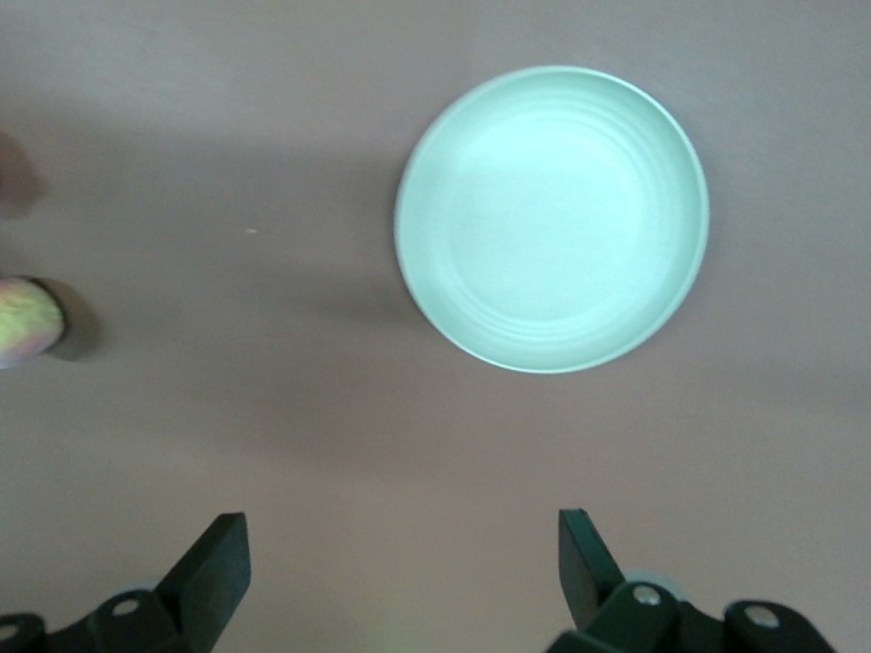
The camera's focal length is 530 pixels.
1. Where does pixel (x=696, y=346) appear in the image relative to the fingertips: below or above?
Above
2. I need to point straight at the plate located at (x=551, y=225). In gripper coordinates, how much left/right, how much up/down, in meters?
Right: 0.100 m / up: 0.110 m
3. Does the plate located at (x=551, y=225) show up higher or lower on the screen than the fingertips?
Higher
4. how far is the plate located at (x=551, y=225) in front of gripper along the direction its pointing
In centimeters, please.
25.3 cm
